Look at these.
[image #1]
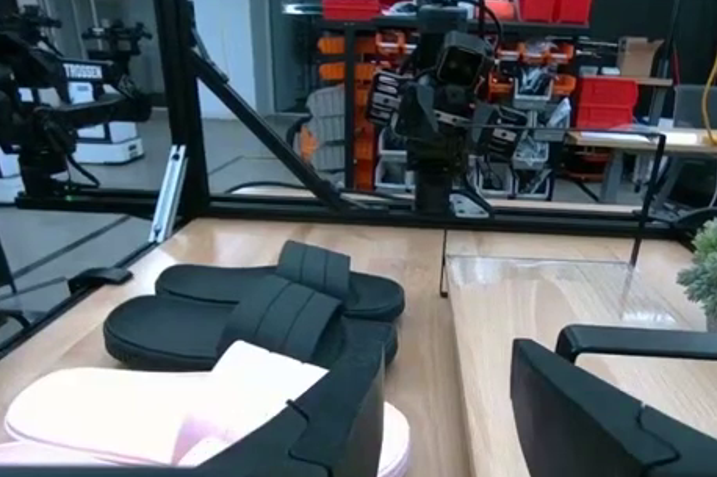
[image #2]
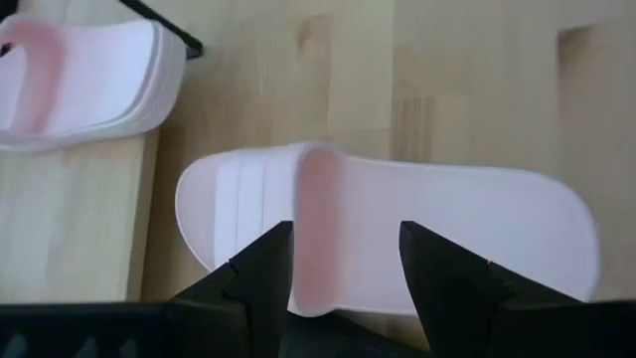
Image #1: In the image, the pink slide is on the left.
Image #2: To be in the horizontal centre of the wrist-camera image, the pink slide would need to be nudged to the left.
